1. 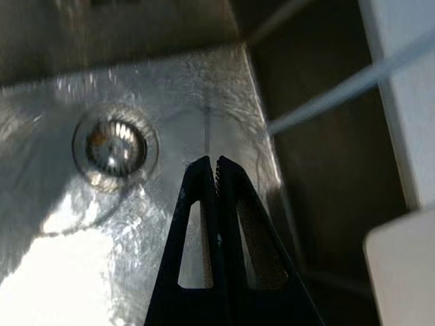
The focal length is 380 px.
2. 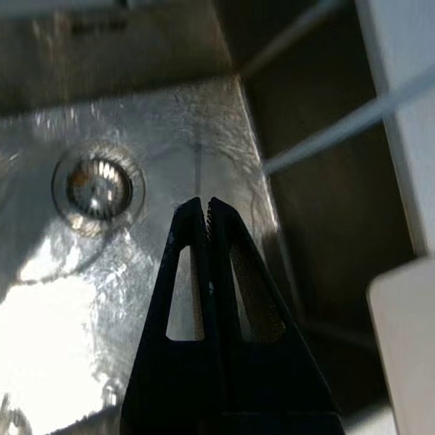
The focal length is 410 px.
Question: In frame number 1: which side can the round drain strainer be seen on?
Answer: left

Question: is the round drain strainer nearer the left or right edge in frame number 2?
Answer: left

